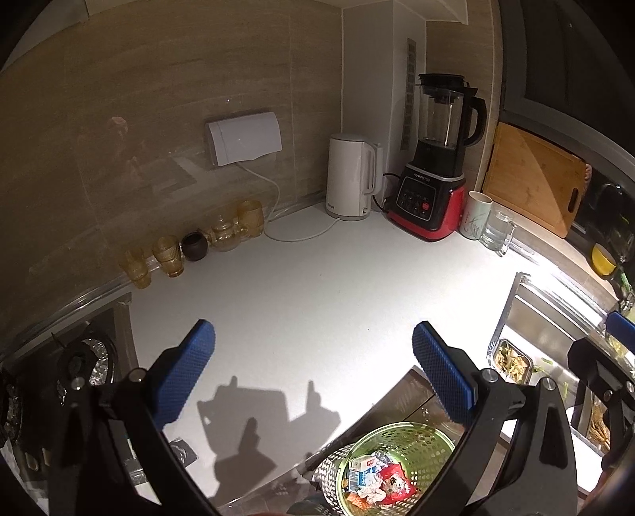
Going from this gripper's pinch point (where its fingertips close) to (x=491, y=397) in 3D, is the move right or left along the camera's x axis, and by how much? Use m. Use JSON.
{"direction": "right", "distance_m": 0.057}

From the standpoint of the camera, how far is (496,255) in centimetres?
60.5

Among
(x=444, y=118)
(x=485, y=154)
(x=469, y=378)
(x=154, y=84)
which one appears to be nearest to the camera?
(x=469, y=378)

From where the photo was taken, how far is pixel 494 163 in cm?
65.7

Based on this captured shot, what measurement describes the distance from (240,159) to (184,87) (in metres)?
0.241

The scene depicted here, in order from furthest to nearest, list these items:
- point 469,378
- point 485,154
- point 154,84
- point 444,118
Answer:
point 485,154 > point 444,118 > point 154,84 > point 469,378

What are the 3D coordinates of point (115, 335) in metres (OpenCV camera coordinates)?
(-0.437, 0.170, 0.388)

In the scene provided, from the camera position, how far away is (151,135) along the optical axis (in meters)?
0.409

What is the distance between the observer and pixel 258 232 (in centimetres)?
68.7

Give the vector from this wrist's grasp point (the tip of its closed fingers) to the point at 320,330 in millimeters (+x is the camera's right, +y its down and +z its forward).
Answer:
(14, 98, 309)

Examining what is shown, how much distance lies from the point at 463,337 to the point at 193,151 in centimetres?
73.2

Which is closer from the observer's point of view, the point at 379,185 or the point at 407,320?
the point at 407,320

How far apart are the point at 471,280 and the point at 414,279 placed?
16.5 cm

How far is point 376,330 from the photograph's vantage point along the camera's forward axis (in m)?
0.435

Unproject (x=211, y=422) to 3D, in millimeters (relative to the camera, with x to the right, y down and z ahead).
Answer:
(-157, 253, 290)

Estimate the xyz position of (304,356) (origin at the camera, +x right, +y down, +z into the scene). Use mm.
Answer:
(-16, 168, 394)

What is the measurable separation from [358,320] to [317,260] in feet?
0.649

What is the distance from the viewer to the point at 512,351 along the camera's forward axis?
1.785ft

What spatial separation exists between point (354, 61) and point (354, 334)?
2.581 ft

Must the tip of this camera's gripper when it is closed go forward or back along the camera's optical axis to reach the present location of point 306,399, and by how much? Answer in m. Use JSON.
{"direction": "forward", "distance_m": 0.201}

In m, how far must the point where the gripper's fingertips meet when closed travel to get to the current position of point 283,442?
0.274

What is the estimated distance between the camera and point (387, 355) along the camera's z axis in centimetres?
39.1

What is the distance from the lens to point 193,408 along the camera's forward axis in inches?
11.98

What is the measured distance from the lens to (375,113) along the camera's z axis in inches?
25.19

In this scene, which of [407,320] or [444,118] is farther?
[444,118]

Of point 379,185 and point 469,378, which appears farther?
point 379,185

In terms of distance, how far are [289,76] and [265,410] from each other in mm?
782
